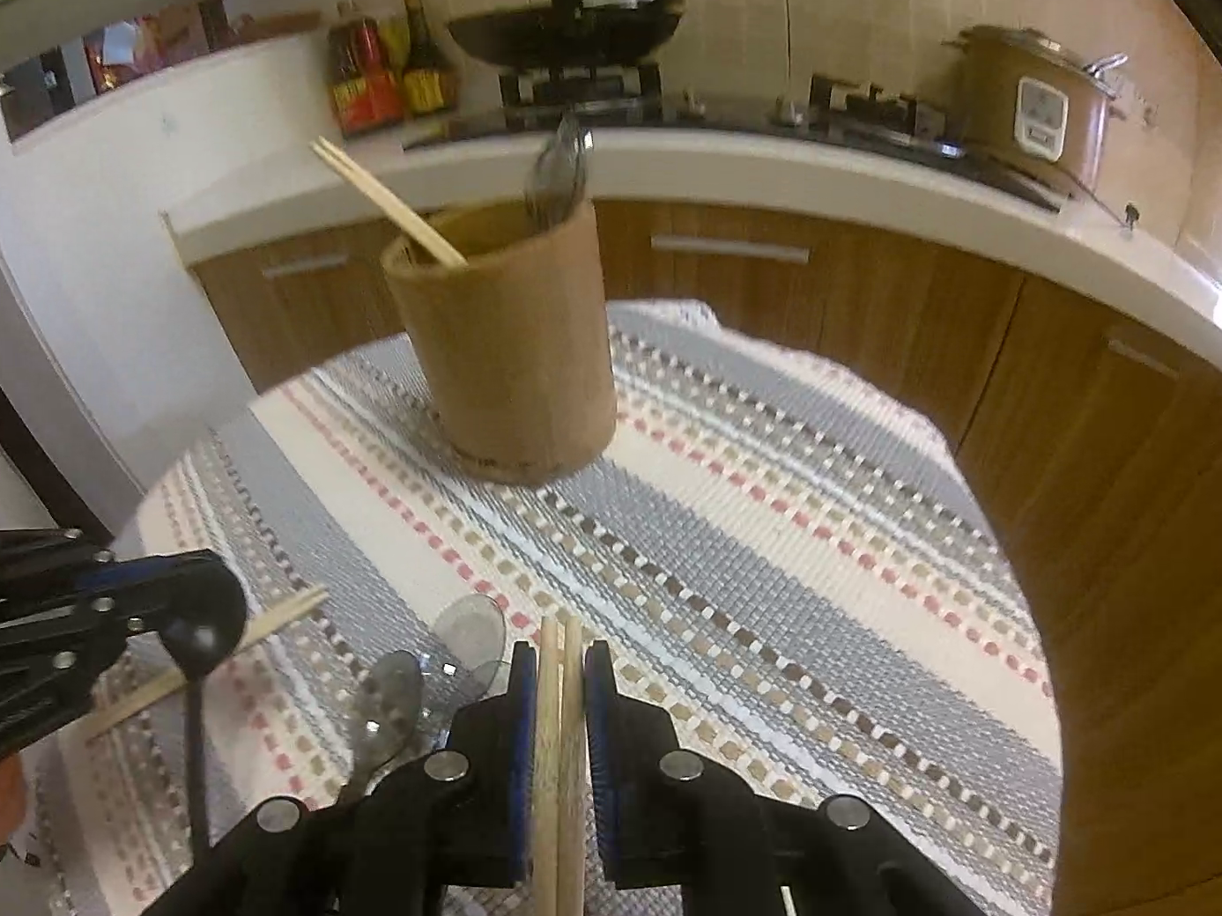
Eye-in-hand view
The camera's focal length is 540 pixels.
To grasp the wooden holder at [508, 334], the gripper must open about 8.6 cm.
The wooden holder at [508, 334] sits 21.0 cm from the camera.
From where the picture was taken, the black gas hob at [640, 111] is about 49.0 cm away.
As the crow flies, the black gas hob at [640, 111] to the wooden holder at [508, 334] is 51.2 cm.
